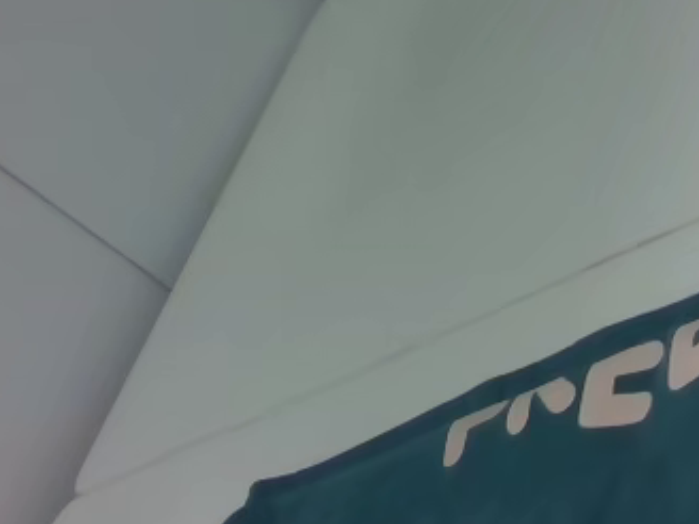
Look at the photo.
Between the surface at (559,305) and the surface at (344,50), the one that comes first in depth is the surface at (559,305).
Going straight from the surface at (344,50) to the surface at (47,410) covers 39.7 cm.
Between the surface at (593,373) and the surface at (47,410), the nearer to the camera turns out to be the surface at (593,373).
Taking depth into account, the surface at (256,205) and the surface at (60,344) are 19.5 cm apart.
